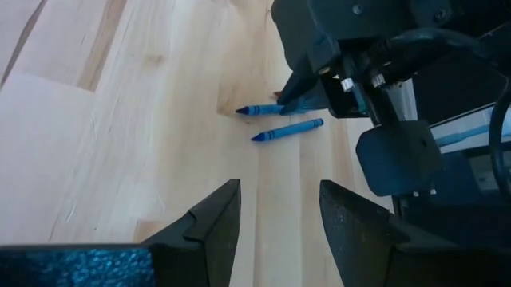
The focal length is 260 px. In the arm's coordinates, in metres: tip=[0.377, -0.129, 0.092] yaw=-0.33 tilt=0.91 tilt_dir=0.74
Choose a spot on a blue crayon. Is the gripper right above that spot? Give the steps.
Blue crayon: at (272, 135)
Where the gripper would land: (201, 219)
Gap right in the picture ≈ 0.059 m
Gap up in the picture ≈ 0.080 m
Picture right, in the arm's axes = (cos(yaw), sin(yaw)) = (cos(-0.33), sin(-0.33)) = (0.946, -0.324)
Picture up, in the arm's axes = (-sin(yaw), cos(yaw)) = (0.324, 0.946)
Move = gap right * picture right + gap up * picture up = 0.059 * (0.946, -0.324) + 0.080 * (0.324, 0.946) = (0.082, 0.057) m
Goal = tip + move = (0.377, -0.129) + (0.082, 0.057) = (0.459, -0.072) m
Distance to move = sqrt(0.082^2 + 0.057^2) = 0.100 m
Lined up (within 0.02 m)? 0.100 >= 0.02, so no
